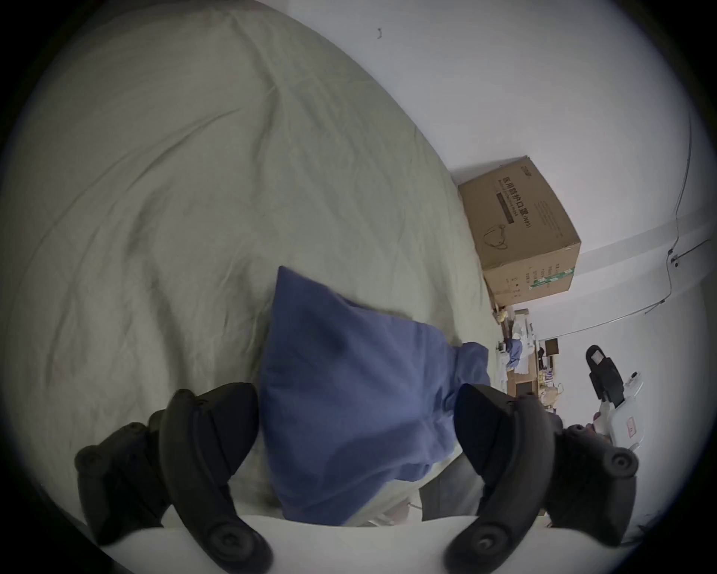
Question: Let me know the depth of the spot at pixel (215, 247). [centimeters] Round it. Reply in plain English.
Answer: The spot at pixel (215, 247) has a depth from the camera of 13 centimeters.

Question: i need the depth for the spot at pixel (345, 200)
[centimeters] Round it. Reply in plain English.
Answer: The z-distance from the camera to the spot at pixel (345, 200) is 25 centimeters.

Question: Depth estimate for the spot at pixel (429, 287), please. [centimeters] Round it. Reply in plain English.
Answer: Relative to the camera, the spot at pixel (429, 287) sits at a depth of 35 centimeters.

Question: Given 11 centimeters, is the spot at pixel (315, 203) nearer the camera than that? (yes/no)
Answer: no

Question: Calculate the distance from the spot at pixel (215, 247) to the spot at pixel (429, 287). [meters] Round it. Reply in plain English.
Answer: The vector from the spot at pixel (215, 247) to the spot at pixel (429, 287) has a length of 0.32 meters.

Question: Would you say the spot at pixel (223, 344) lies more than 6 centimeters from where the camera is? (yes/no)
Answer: yes

